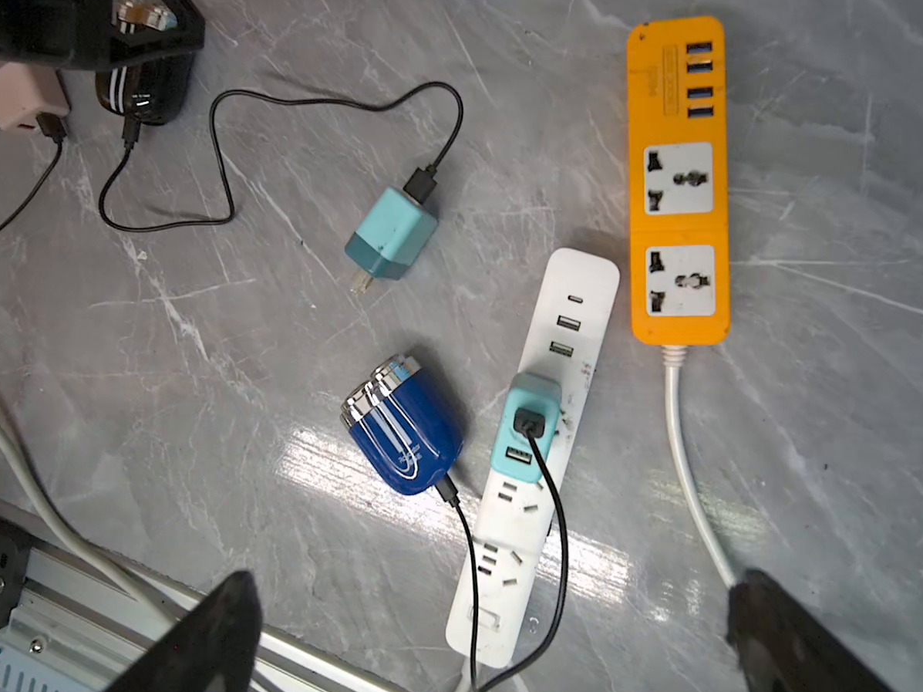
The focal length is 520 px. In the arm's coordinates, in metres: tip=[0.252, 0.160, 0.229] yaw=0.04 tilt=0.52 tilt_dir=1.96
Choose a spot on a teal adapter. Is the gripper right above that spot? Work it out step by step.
Teal adapter: pixel (530, 408)
Going straight down, the gripper lands at: (567, 411)
Offset right in the picture ≈ -0.015 m
Offset up in the picture ≈ 0.009 m
Picture right, in the arm's axes = (cos(yaw), sin(yaw)) = (cos(0.04), sin(0.04)) = (0.999, 0.040)
Picture up, in the arm's axes = (-sin(yaw), cos(yaw)) = (-0.040, 0.999)
Move = offset right · picture right + offset up · picture up = -0.015 · (0.999, 0.040) + 0.009 · (-0.040, 0.999) = (-0.015, 0.008) m
Goal = tip + move = (0.252, 0.160) + (-0.015, 0.008) = (0.237, 0.168) m
Distance to move = √((-0.015)² + 0.008²) = 0.017 m
Lined up (within 0.02 m)? 0.017 < 0.02, so yes
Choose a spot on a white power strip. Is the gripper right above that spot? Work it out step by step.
White power strip: pixel (582, 280)
Going straight down, the gripper lands at: (567, 411)
Offset right in the picture ≈ 0.008 m
Offset up in the picture ≈ 0.067 m
Picture right, in the arm's axes = (cos(yaw), sin(yaw)) = (cos(0.04), sin(0.04)) = (0.999, 0.040)
Picture up, in the arm's axes = (-sin(yaw), cos(yaw)) = (-0.040, 0.999)
Move = offset right · picture right + offset up · picture up = 0.008 · (0.999, 0.040) + 0.067 · (-0.040, 0.999) = (0.005, 0.067) m
Goal = tip + move = (0.252, 0.160) + (0.005, 0.067) = (0.257, 0.227) m
Distance to move = √(0.005² + 0.067²) = 0.067 m
Lined up (within 0.02 m)? 0.067 ≥ 0.02, so no
